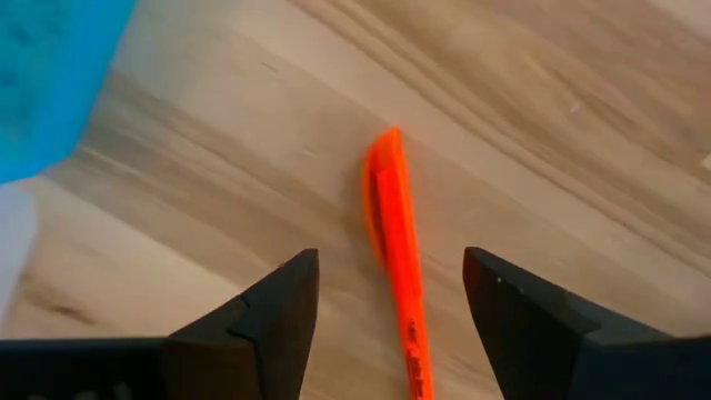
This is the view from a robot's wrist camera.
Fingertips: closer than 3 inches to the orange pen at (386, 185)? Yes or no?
yes
